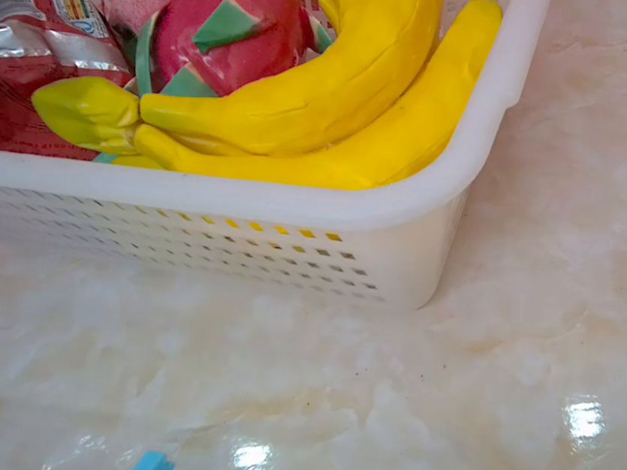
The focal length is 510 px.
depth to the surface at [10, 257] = 37.0 cm
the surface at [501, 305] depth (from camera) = 23.3 cm
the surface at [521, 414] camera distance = 19.6 cm
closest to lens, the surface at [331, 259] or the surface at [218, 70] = The surface at [331, 259]
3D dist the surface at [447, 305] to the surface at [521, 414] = 6.4 cm
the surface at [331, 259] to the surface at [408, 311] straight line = 5.8 cm
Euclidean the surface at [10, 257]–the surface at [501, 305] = 29.6 cm
